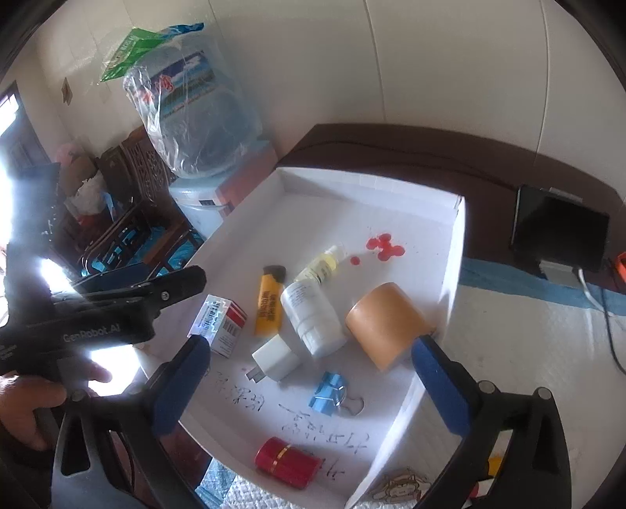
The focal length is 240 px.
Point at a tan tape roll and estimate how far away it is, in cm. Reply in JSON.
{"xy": [385, 322], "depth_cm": 14.7}
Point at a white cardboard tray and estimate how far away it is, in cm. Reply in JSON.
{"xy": [301, 211], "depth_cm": 30.8}
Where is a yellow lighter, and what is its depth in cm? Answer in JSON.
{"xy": [268, 310], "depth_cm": 21.3}
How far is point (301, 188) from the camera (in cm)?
32.3
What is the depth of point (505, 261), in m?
0.194
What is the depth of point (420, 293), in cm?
20.1
